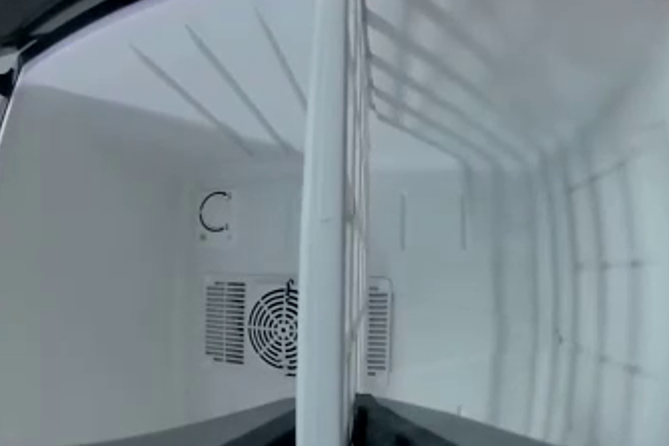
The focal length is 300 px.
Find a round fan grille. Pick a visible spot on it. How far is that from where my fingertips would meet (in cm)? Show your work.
Where the fingertips would meet: at (327, 390), depth: about 10.7 cm
Round fan grille: at (274, 315), depth: about 28.6 cm
Ahead = object depth - fingertip depth = 28.6 - 10.7 = 17.9 cm
Right of the fingertips: about -6.3 cm
Down from the fingertips: about 1.2 cm
Total distance = sqrt(ahead^2 + right^2 + down^2) = sqrt(17.9^2 + (-6.3)^2 + 1.2^2) = 19.0 cm
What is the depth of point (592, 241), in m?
0.191
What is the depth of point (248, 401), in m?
0.283
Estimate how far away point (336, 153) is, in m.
0.072
